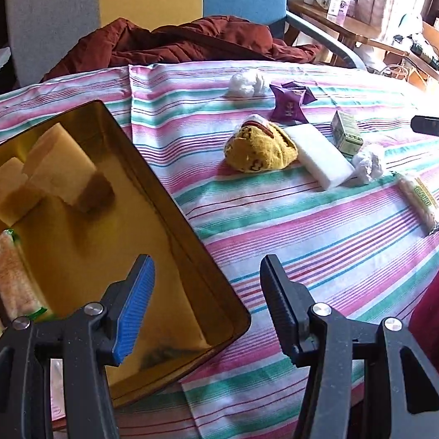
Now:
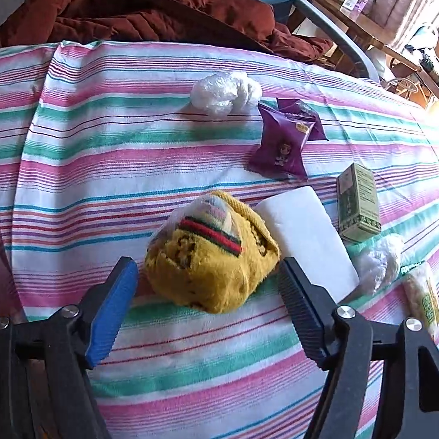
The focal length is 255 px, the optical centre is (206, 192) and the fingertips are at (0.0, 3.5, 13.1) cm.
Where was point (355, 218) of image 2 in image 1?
[343, 137]
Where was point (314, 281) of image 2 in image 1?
[323, 168]
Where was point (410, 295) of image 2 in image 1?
[404, 188]
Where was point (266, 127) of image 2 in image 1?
[276, 97]
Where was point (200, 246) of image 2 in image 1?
[253, 129]
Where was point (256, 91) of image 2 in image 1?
[267, 79]
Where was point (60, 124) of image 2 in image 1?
[148, 108]
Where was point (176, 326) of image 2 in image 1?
[246, 190]
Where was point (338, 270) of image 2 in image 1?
[338, 161]
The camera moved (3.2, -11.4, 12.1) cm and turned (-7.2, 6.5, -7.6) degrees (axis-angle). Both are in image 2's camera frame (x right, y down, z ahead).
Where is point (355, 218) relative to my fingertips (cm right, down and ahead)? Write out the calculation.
In image 1: (343, 137)
Lens distortion: too large to triangulate
Estimated depth ≈ 19.5 cm
Right of the camera ≈ 12.9 cm
Down from the camera ≈ 2.3 cm
Offset = (right, down, depth) − fingertips = (12.9, 2.3, 19.5) − (0.0, 3.5, 13.1) = (12.9, -1.2, 6.4) cm
Between the fingers? no
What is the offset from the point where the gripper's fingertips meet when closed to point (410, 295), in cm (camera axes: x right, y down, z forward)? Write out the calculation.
In image 1: (404, 188)
Lens distortion: too large to triangulate
Estimated depth ≈ 18.6 cm
Right of the camera ≈ 21.3 cm
Down from the camera ≈ 10.7 cm
Offset = (right, down, depth) − fingertips = (21.3, 10.7, 18.6) − (0.0, 3.5, 13.1) = (21.3, 7.2, 5.5) cm
Between the fingers? no
